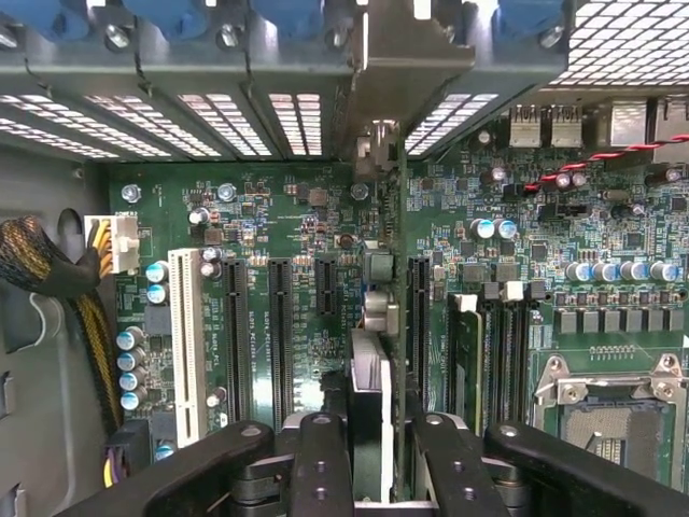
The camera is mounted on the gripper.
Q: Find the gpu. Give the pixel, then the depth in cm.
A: <374, 361>, 13 cm
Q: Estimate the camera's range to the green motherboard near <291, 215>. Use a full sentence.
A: Relative to the camera, the green motherboard near <291, 215> sits at a depth of 19 cm.
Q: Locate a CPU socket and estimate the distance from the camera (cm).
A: <614, 420>, 20 cm
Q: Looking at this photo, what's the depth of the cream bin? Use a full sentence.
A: I can't see the cream bin here.
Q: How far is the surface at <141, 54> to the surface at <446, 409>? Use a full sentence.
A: Going straight from the surface at <141, 54> to the surface at <446, 409> covers 18 cm.
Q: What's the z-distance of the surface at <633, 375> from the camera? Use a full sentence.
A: Measured from the camera, the surface at <633, 375> is 20 cm away.
